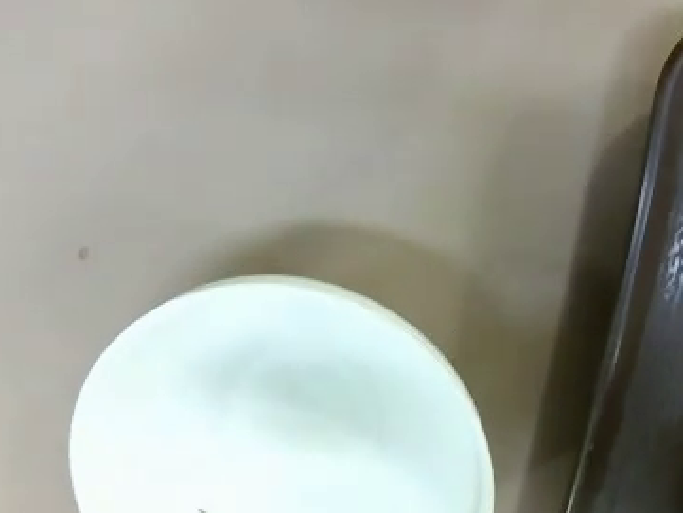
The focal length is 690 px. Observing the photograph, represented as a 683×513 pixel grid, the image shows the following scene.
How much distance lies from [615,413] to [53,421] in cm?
19.0

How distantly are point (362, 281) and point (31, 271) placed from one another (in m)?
0.11

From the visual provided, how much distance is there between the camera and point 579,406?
198mm

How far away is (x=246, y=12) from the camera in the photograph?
0.19m

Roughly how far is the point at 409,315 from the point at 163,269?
3.02 inches

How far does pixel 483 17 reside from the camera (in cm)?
18.1

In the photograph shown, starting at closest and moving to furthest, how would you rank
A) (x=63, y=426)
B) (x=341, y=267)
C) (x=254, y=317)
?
1. (x=254, y=317)
2. (x=341, y=267)
3. (x=63, y=426)

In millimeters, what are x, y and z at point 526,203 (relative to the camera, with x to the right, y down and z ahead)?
(52, -16, 189)

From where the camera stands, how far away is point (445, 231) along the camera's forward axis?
0.19 metres

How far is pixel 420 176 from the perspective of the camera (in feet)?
0.63

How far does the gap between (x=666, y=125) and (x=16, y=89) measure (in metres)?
0.19

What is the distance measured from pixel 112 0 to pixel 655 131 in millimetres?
158

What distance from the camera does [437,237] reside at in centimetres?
19.5

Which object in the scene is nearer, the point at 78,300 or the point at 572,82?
the point at 572,82

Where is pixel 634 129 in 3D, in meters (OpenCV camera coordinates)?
(0.082, -0.038, 0.180)

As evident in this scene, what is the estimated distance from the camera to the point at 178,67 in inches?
7.68

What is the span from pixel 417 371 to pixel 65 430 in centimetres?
14.3

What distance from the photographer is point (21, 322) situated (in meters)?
0.22

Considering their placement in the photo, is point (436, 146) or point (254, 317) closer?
point (254, 317)

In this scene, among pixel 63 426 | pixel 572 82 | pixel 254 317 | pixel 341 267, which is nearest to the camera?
pixel 254 317

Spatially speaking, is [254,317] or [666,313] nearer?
[254,317]

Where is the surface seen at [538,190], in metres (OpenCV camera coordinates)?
(0.055, -0.019, 0.188)

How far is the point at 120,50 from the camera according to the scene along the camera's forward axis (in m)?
0.20
